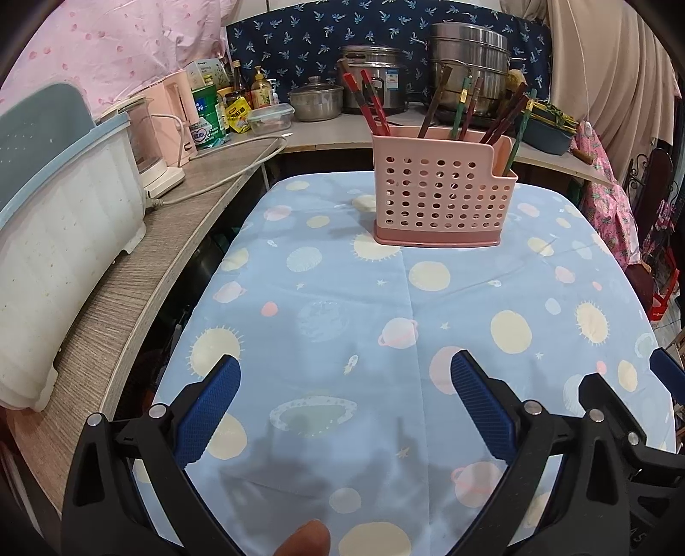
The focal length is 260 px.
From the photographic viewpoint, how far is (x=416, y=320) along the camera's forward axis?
25.8cm

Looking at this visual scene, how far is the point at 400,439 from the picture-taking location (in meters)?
0.180

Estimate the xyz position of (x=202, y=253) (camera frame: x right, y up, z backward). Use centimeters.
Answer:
(-29.3, 5.0, -49.1)

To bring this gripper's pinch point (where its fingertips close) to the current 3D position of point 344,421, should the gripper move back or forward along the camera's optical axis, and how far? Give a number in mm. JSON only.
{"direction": "forward", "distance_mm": 65}

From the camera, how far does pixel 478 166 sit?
0.249m

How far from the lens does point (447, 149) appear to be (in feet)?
0.787

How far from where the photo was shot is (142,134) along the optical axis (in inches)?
15.45

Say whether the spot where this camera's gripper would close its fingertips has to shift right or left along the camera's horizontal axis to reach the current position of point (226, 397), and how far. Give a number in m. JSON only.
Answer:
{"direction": "left", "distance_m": 0.049}

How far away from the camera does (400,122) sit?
2.268 ft

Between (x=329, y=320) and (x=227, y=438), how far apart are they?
156 mm

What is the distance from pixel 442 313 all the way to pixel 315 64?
1143 millimetres

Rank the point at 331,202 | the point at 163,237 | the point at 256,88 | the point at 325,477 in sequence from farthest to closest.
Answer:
the point at 256,88
the point at 331,202
the point at 163,237
the point at 325,477

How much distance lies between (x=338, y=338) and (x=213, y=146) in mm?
712

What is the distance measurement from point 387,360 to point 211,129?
0.772 meters

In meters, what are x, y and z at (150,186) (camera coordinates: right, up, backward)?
(-0.379, 0.179, -0.391)

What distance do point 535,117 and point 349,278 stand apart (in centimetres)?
77.1

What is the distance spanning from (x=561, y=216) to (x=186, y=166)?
2.729ft

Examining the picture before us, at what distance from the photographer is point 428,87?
2.961ft

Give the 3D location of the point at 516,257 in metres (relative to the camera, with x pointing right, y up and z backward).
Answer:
(0.238, 0.027, -0.304)

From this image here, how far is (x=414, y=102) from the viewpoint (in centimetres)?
95.1

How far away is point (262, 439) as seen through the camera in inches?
7.33

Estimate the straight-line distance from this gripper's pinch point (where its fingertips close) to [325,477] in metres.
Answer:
0.127

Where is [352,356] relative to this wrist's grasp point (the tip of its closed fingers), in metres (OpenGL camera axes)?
(0.009, -0.039, -0.108)

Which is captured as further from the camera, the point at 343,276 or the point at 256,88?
the point at 256,88

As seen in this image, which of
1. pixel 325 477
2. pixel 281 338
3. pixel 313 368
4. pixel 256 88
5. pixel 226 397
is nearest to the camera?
pixel 226 397

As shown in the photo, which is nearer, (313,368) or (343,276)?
(313,368)
